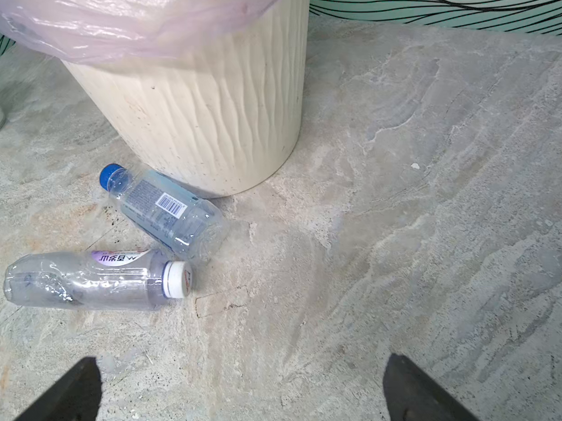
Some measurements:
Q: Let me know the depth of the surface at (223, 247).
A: 332 millimeters
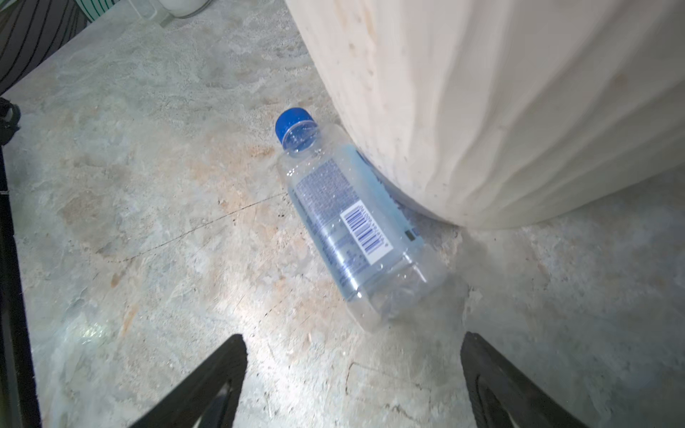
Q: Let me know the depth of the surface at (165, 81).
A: 308 millimeters
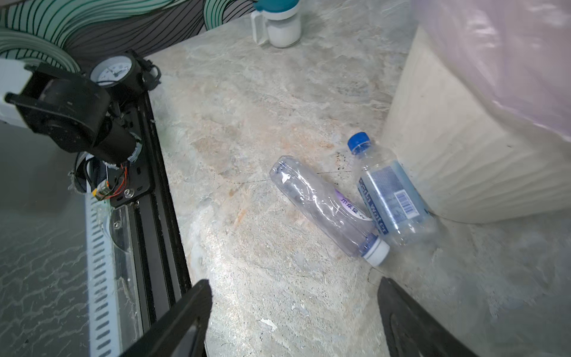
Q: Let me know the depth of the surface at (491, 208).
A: 217 millimeters
